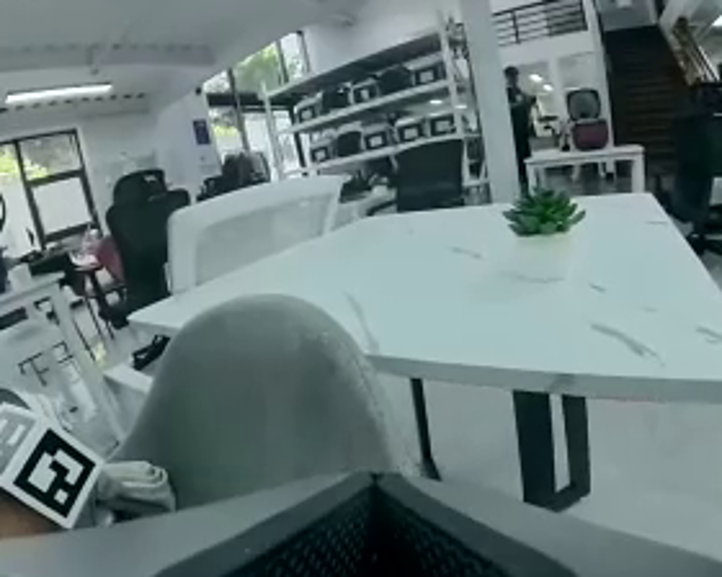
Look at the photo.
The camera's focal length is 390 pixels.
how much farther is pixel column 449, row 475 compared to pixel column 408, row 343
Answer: 80.6 cm
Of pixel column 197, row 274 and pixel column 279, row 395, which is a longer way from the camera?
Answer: pixel column 197, row 274
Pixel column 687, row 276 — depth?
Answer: 27.7 cm
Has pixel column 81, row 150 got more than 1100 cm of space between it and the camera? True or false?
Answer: false
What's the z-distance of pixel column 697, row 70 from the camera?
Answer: 386.8 cm
